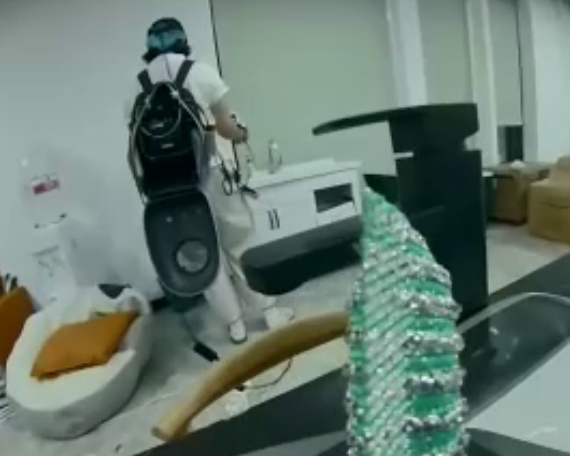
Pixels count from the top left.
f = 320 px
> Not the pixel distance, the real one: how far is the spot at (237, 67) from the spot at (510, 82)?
about 301.2 cm
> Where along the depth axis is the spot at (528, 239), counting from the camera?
about 211.8 cm
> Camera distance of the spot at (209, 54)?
about 241.3 cm
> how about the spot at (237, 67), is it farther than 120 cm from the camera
yep
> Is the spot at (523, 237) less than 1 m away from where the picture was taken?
nope
